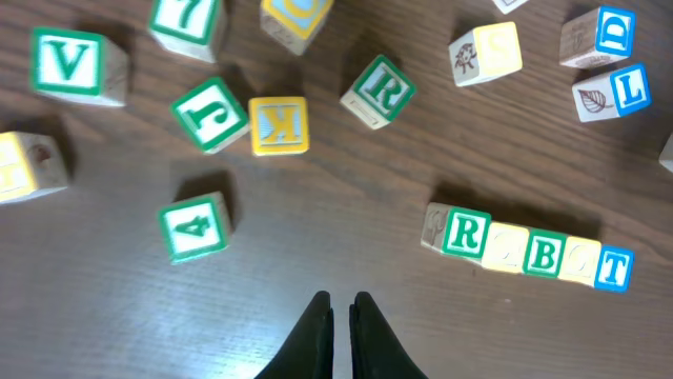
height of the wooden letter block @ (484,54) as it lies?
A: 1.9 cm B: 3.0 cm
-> B: 3.0 cm
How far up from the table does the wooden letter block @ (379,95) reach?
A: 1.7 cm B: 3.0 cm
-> B: 3.0 cm
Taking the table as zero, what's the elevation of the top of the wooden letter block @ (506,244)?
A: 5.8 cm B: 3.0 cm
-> B: 3.0 cm
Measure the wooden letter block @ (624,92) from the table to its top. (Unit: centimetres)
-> 3.0 cm
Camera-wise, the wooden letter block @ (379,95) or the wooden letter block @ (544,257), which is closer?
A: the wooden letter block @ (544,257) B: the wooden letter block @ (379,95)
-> B: the wooden letter block @ (379,95)
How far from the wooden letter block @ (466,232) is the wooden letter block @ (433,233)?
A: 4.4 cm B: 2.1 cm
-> B: 2.1 cm
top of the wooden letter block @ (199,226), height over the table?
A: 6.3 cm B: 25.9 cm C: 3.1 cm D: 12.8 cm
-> C: 3.1 cm
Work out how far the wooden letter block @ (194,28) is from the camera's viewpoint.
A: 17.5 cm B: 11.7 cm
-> A: 17.5 cm
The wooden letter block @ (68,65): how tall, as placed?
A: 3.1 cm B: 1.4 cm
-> A: 3.1 cm
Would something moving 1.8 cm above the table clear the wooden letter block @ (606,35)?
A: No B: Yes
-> A: No
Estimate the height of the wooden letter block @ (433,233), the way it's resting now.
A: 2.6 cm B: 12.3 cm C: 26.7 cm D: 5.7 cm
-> A: 2.6 cm
